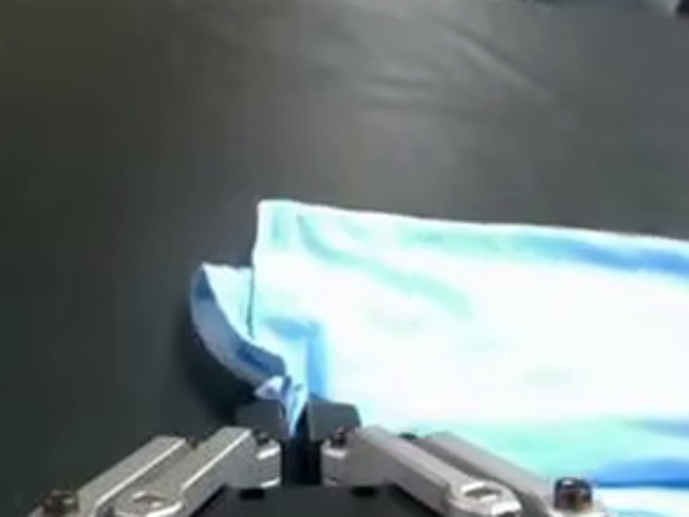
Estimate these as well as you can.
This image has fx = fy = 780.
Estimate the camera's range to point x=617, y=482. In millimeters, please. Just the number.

253

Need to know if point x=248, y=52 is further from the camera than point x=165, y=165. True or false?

true

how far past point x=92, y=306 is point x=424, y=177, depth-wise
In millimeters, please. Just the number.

98

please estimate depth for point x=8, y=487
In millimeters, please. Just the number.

198

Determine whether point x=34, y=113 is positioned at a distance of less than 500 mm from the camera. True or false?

true

